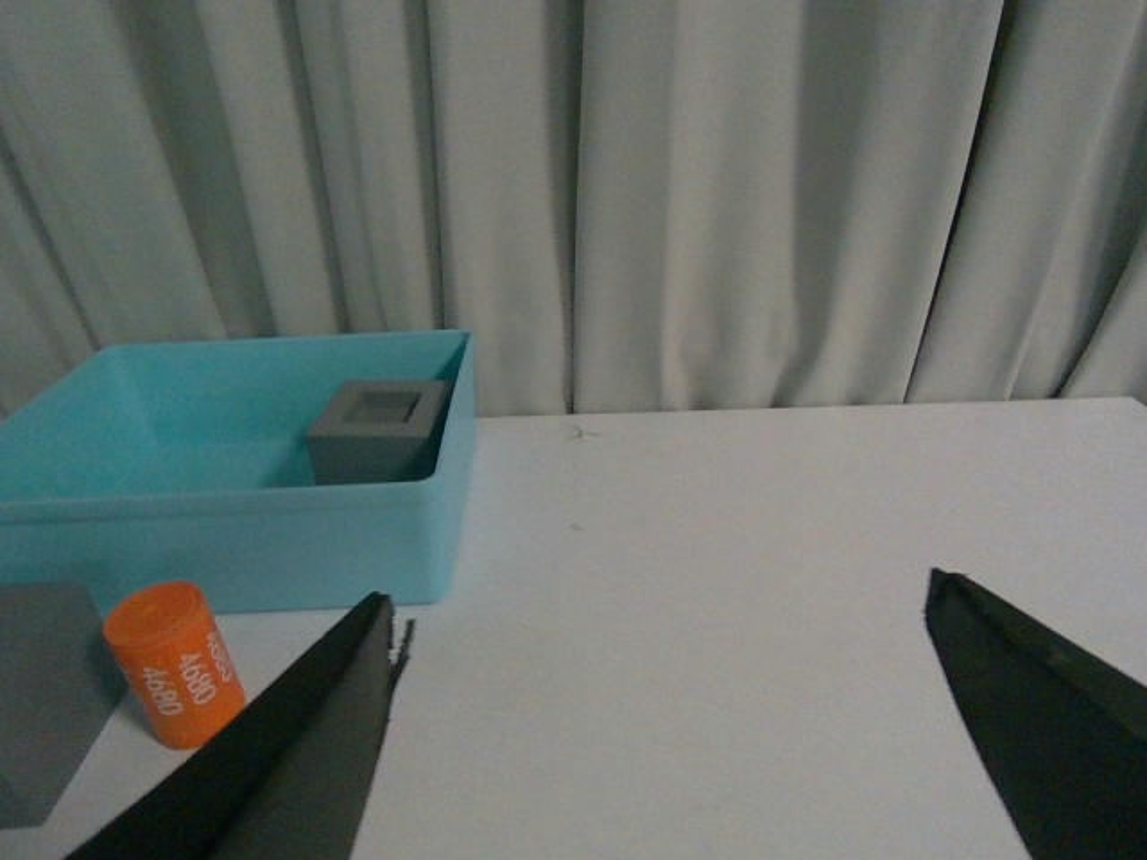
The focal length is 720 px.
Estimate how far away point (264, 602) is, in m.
0.464
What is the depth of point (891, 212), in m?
0.579
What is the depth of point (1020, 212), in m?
0.575
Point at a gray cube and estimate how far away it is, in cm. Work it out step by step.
Pixel: (61, 681)
Opposite edges: (62, 583), (62, 792)
Size in the image = 792 - 583 = 209 px
True size ≈ 10.6 cm
Depth = focal length × true size / size in the image = 720 × 10.6 / 209 = 36.5 cm
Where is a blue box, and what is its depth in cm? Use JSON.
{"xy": [156, 466], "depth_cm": 63.1}
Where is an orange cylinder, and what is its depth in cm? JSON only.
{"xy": [165, 640], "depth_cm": 34.8}
